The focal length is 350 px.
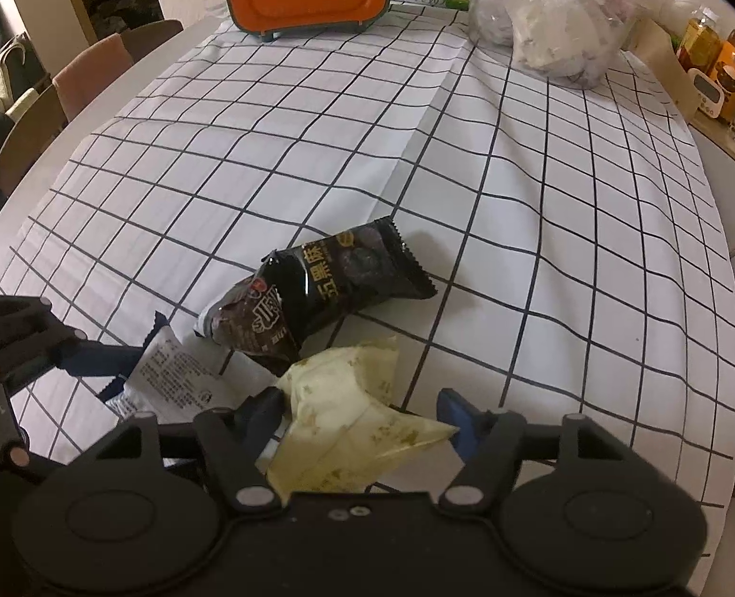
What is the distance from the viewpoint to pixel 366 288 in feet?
0.55

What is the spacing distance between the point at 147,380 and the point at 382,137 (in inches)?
8.89

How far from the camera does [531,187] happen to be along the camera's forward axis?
22.9 centimetres

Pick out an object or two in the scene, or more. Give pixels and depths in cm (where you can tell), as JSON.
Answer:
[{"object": "brown packet", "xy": [249, 315], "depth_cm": 14.7}, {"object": "black packet", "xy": [349, 273], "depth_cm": 16.5}, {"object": "full plastic bag", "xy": [554, 25]}]

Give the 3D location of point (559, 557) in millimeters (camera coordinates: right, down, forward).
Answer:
(29, 38, 36)

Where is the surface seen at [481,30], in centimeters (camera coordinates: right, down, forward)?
(13.6, -32.1, 31.6)

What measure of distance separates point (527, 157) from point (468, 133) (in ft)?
0.16

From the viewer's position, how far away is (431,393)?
170mm

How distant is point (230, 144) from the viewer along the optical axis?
0.820 ft

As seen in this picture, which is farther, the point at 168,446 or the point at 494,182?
the point at 494,182

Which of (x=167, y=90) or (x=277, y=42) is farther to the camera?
(x=277, y=42)

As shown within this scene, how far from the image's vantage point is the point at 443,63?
0.31m

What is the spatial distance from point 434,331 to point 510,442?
11.1 centimetres

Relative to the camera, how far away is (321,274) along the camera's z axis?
0.16 m

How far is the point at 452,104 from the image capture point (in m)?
0.27

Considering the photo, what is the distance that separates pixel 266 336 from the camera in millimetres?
151

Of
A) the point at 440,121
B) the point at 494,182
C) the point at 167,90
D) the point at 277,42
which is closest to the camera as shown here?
the point at 494,182

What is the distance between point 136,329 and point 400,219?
177mm
